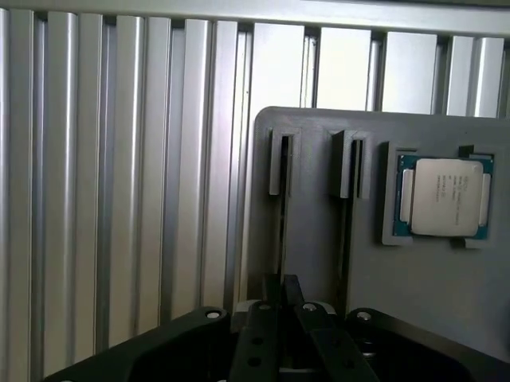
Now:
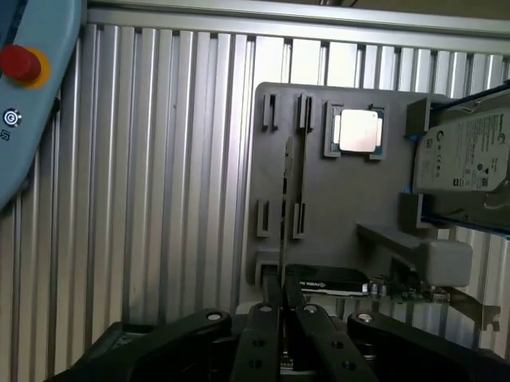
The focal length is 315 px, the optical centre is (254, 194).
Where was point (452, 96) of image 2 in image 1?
out of view
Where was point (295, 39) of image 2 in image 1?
[325, 27]
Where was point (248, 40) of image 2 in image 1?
[240, 29]
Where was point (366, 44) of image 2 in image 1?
[454, 35]
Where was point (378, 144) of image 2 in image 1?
[483, 222]
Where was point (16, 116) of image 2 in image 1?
out of view
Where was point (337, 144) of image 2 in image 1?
[406, 223]
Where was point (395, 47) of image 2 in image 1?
[505, 39]
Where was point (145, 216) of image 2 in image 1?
[64, 341]
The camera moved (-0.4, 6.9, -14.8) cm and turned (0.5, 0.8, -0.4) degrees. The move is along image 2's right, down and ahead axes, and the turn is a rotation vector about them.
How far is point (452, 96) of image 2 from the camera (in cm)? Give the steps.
In image 1: out of view, so can't triangulate
Depth by eye ≈ 34.0 cm
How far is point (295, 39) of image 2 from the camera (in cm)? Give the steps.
In image 1: (325, 27)
Lens distortion: small
Without the rotation = (325, 27) rotated by (-0.5, -0.8, 0.4) degrees = (321, 31)
Parallax in x = 321 - 295 = 26 px
Pixels from centre = 321 - 254 = 67 px
Depth = (focal length * move right - pixels from centre * move ahead) / parallax = (315 * (-0.4) - 67 * (-14.8)) / 26 = (-126 - (-991.6)) / 26 = 865.6 / 26 = 33.3 cm
